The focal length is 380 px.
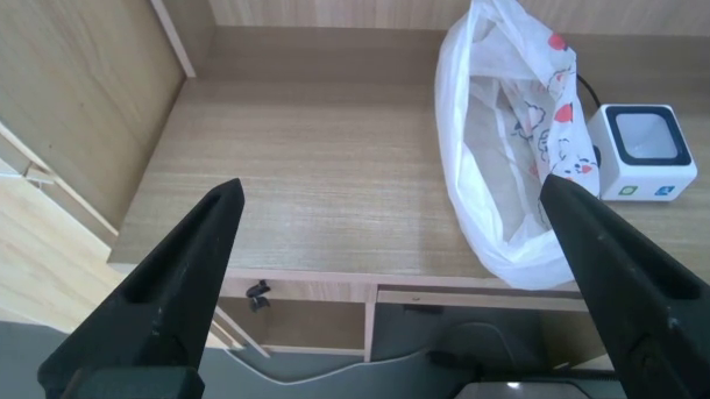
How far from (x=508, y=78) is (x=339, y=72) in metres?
0.258

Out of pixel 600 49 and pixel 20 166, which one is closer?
pixel 20 166

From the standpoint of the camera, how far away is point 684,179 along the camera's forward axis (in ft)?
1.511

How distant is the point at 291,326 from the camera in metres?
0.982

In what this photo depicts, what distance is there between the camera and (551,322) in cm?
104.4

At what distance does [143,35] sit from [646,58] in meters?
0.793

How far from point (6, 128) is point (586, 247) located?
1.506ft

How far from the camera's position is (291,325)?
983 mm

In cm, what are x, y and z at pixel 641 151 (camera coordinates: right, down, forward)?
(34.6, -5.7, 46.6)

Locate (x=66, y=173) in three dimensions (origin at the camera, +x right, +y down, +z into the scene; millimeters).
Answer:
(-316, -28, 420)

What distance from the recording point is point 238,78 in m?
0.621

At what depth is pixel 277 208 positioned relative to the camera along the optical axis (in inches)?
19.02

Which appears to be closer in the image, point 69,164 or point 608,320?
point 608,320

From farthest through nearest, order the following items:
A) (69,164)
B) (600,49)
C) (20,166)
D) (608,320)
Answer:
(600,49) > (69,164) > (20,166) > (608,320)

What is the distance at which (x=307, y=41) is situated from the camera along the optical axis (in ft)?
2.225

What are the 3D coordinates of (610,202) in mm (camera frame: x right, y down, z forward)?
(327, 5, 494)

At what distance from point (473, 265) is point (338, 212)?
0.567 ft

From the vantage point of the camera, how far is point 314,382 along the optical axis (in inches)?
40.12

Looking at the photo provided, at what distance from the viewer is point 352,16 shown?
2.232 feet

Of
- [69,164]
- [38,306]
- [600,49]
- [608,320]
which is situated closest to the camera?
[608,320]

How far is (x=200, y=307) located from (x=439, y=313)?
1.107 m

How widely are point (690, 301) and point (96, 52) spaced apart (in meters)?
0.554
